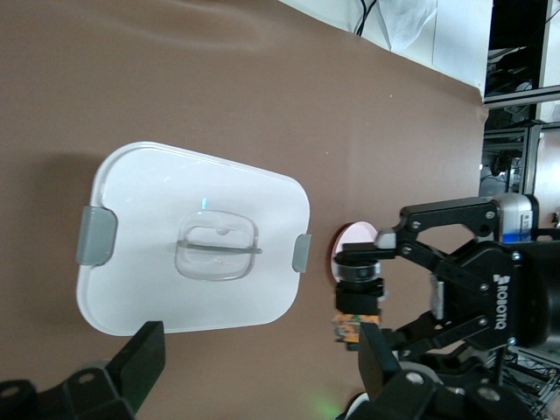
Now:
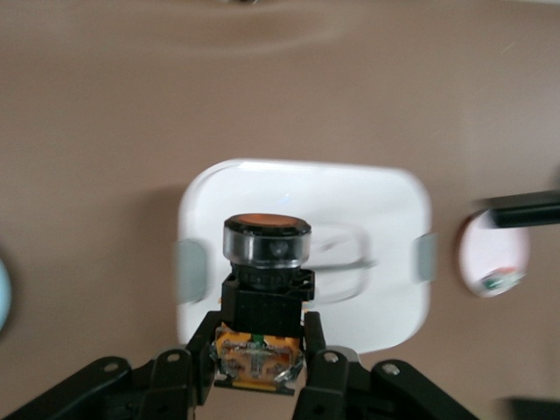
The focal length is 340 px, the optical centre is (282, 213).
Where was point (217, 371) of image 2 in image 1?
on the gripper
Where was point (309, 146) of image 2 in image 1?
[220, 142]
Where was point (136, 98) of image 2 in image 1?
[53, 57]
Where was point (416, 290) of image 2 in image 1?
[290, 279]
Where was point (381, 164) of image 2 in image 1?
[279, 170]
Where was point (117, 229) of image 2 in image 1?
[10, 186]
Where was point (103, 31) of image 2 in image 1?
out of view
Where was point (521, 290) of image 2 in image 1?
hidden
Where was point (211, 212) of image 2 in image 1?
[125, 185]
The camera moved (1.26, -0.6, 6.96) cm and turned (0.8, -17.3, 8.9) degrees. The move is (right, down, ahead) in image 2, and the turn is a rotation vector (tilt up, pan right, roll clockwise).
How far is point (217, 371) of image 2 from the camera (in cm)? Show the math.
Same point in image 1: it moves with the camera, so can't triangulate
Depth by eye ≈ 13.6 cm
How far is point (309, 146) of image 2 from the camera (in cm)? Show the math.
Same point in image 1: (220, 142)
Lens distortion: small
Without the rotation = (220, 142) rotated by (-0.8, 17.3, -8.9) degrees = (313, 150)
Disparity in x = 313 - 309 = 4 px, too small to triangulate
Depth by eye ≈ 56.9 cm
